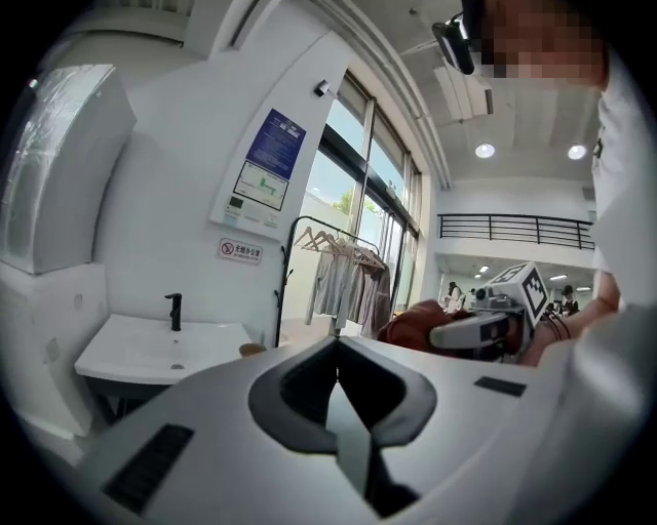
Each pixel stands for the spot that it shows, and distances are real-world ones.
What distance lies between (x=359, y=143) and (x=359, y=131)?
0.25 meters

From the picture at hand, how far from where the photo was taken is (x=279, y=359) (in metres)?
0.07

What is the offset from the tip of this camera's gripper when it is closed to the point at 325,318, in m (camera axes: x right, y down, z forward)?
(-0.092, 0.642, 1.693)

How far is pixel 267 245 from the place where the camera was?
91.2cm

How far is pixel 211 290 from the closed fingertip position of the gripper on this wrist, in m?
0.89

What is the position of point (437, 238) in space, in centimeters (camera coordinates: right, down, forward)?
(330.7, -72.1, 430.1)

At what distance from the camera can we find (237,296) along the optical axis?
80.5 centimetres

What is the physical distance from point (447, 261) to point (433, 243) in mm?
1162

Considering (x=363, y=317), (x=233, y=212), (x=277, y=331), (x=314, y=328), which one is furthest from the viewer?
(x=314, y=328)

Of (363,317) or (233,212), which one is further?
(363,317)

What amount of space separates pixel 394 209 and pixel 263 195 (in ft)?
8.10

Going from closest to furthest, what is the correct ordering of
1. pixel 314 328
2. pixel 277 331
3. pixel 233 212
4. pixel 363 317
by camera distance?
pixel 233 212, pixel 277 331, pixel 363 317, pixel 314 328

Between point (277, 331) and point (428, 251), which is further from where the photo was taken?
point (428, 251)

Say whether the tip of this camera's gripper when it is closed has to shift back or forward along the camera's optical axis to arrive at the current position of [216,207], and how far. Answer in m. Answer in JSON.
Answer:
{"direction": "forward", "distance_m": 0.544}

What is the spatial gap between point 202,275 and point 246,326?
1.323ft

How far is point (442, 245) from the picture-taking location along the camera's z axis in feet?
13.67

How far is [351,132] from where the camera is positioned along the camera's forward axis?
1.95m

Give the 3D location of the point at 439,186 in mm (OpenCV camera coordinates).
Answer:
(3753, -2645, 4472)

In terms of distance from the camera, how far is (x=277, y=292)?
94.5 centimetres

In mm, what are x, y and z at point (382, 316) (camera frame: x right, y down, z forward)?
(460, 515, 1354)

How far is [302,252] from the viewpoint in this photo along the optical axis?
4.267 feet

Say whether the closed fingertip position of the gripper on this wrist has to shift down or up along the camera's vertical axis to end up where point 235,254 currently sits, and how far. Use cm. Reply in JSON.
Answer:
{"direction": "up", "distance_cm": 9.0}

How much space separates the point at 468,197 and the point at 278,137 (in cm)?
566.5

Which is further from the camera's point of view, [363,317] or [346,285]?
[363,317]

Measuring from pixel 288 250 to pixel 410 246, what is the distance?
330.3 centimetres

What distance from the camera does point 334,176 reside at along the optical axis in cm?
176.2

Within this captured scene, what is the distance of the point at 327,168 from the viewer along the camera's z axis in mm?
1675
